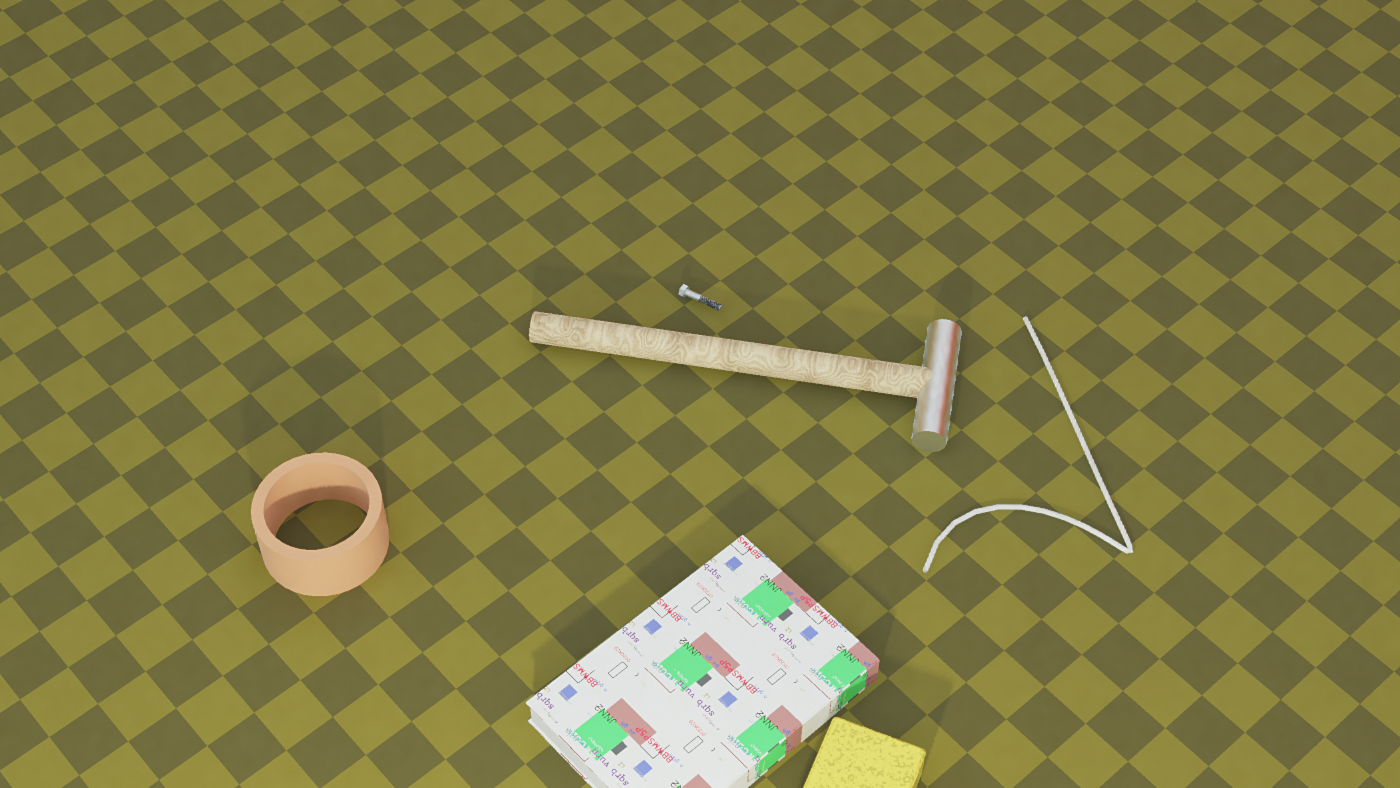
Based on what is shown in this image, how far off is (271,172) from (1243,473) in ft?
2.731

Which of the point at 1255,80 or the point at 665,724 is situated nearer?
the point at 665,724

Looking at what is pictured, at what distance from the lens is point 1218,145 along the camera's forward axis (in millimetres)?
1799

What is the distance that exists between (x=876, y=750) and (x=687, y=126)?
2.070 feet

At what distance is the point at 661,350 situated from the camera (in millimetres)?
1636

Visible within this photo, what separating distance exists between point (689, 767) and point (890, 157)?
612 millimetres

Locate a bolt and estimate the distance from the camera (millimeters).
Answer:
(698,297), 1685 millimeters

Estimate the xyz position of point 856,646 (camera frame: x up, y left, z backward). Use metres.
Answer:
(-0.177, -0.109, -1.469)

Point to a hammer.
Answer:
(782, 362)

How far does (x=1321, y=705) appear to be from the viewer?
4.835 ft

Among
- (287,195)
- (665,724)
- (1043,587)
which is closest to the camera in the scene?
(665,724)

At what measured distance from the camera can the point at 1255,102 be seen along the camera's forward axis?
1.830m

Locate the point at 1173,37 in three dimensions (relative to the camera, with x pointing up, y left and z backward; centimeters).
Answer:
(31.9, -42.3, -187.9)

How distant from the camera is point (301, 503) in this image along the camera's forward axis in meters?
1.567

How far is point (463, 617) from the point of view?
151.3 centimetres

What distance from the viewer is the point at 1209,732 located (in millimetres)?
1461

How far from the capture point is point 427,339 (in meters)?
1.667

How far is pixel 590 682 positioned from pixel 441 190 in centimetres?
50.4

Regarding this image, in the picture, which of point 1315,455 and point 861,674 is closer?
point 861,674
